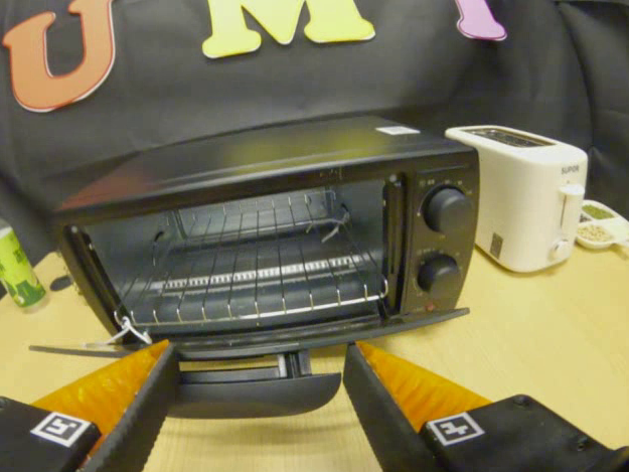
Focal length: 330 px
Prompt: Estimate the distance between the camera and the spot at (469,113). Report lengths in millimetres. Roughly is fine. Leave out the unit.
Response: 638

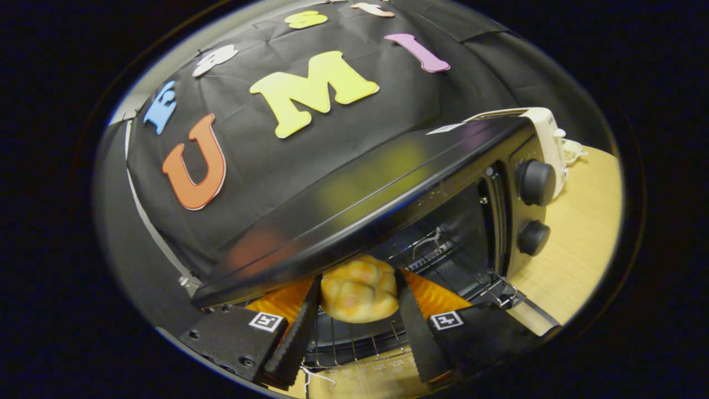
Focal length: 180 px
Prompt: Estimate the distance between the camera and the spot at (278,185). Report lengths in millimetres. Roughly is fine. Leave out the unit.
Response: 450

